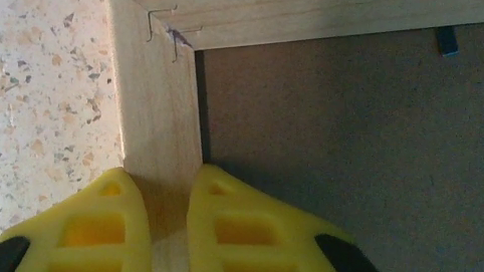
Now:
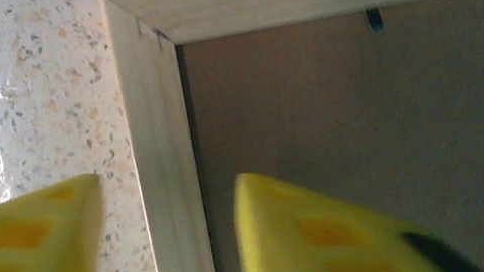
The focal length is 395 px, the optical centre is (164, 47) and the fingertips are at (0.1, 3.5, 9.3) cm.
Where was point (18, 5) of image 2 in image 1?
[4, 22]
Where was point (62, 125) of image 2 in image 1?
[49, 170]
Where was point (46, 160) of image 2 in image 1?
[27, 209]
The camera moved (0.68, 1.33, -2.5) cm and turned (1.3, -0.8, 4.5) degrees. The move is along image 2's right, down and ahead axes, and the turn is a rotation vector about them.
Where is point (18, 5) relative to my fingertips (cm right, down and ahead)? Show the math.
In image 1: (4, 22)
Lens distortion: small
With the camera's turn undone = (4, 22) rotated by (-1.3, 0.8, -4.5) degrees = (9, 43)
Shift in y = 43 - 5 = 38 px
Pixels from centre = 43 - 47 = -4 px
Depth = (focal length * move down - pixels from centre * move ahead) / shift = (395 * 1.33 - (-4) * (-2.5)) / 38 = (525.35 - 10) / 38 = 515.35 / 38 = 13.6 cm
Right of the camera = (x - centre x) * depth / focal length = (18 - 164) * 13.6 / 395 = -5.0 cm
Down from the camera = (y - centre y) * depth / focal length = (5 - 47) * 13.6 / 395 = -1.4 cm
Offset = (right, down, depth) - fingertips = (-5.0, -1.4, 13.6) - (0.1, 3.5, 9.3) = (-5.1, -4.9, 4.3) cm
Between the fingers? no
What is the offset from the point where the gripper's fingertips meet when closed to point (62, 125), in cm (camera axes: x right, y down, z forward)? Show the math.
In image 1: (49, 170)
Lens distortion: small
With the camera's turn undone = (49, 170) rotated by (-1.3, 0.8, -4.5) degrees = (64, 188)
Shift in y = 188 - 125 = 63 px
Pixels from centre = 188 - 47 = 141 px
Depth = (focal length * move down - pixels from centre * move ahead) / shift = (395 * 1.33 - 141 * (-2.5)) / 63 = (525.35 - (-352.5)) / 63 = 877.85 / 63 = 13.9 cm
Right of the camera = (x - centre x) * depth / focal length = (62 - 164) * 13.9 / 395 = -3.6 cm
Down from the camera = (y - centre y) * depth / focal length = (125 - 47) * 13.9 / 395 = 2.7 cm
Offset = (right, down, depth) - fingertips = (-3.6, 2.7, 13.9) - (0.1, 3.5, 9.3) = (-3.7, -0.8, 4.6) cm
Between the fingers? no
